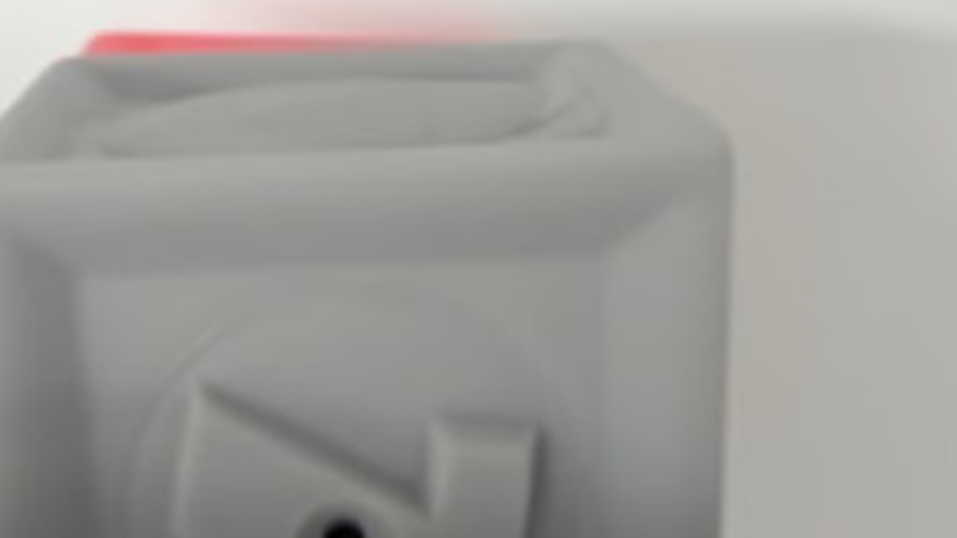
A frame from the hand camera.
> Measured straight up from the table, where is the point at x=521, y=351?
10.6 cm
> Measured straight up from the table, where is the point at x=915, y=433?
0.0 cm
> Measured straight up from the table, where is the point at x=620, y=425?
10.6 cm
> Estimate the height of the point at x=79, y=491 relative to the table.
10.7 cm
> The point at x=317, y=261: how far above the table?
10.6 cm
